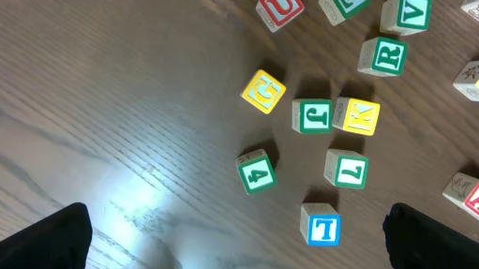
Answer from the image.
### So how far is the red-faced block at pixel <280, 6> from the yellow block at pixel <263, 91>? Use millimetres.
Estimated: 75 mm.

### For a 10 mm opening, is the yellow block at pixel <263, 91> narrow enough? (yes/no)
no

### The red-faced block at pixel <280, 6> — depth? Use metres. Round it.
Maybe 0.26 m.

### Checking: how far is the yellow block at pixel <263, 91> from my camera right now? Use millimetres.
Its depth is about 270 mm.

